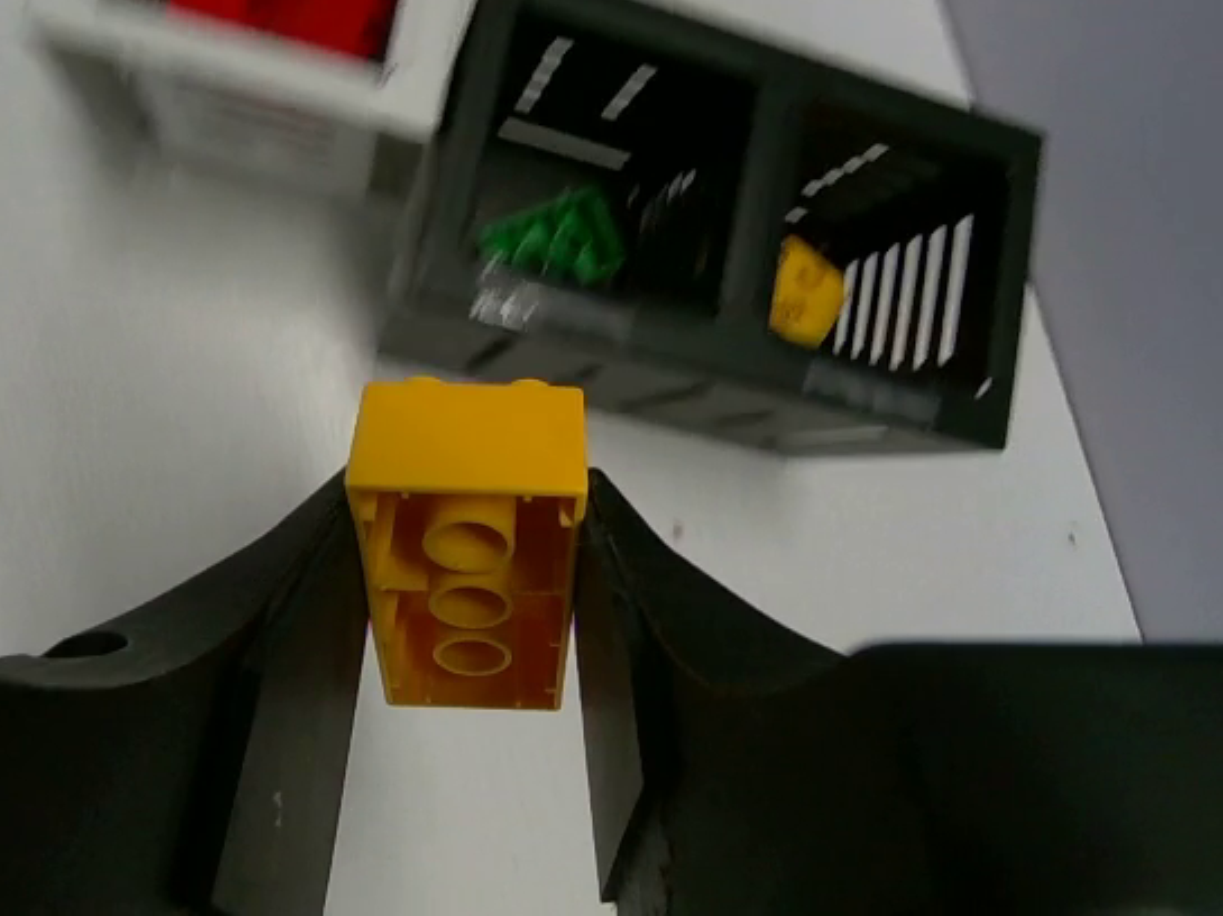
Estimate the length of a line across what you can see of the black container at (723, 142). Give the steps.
True size: about 19.1 cm
Opposite edges: (432, 149), (1018, 328)
Size in the image = sqrt((1018 - 432)^2 + (328 - 149)^2) = 613 px
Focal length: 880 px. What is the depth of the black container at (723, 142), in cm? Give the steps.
Distance from the camera = focal length * true size / size in the image = 880 * 19.1 / 613 = 27.4 cm
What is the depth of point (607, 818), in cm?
9.1
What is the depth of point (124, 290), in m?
0.340
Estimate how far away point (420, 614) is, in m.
0.149
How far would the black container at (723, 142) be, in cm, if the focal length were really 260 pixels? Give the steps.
Distance from the camera = focal length * true size / size in the image = 260 * 19.1 / 613 = 8.1 cm
